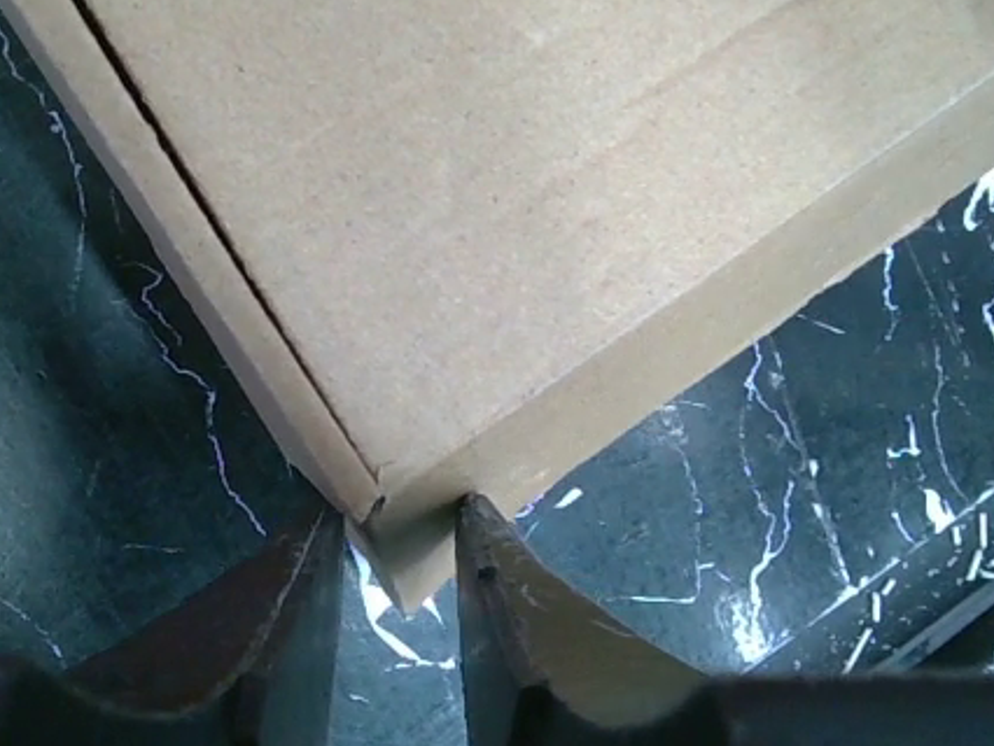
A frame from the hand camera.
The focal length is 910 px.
**What depth does the camera see the box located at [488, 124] at? Measure in cm. No need to be exact. Reply in plain English.**
About 12 cm from the camera.

**Relative to where the hand is now, is the box left or right? Reply in plain English.**
right

